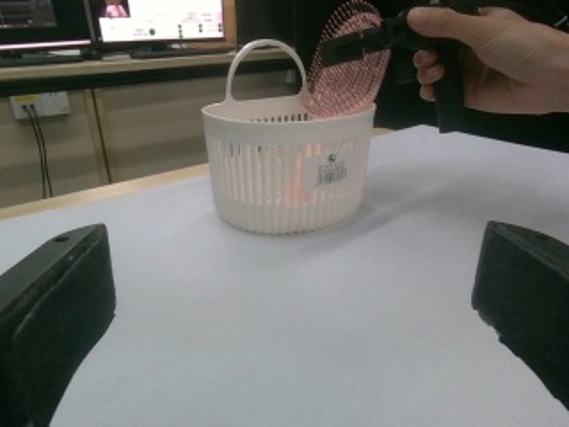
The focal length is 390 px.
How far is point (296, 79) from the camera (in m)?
1.696
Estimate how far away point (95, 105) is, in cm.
137.7
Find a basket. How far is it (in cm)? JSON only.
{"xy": [287, 159], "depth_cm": 30.3}
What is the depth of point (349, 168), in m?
0.329
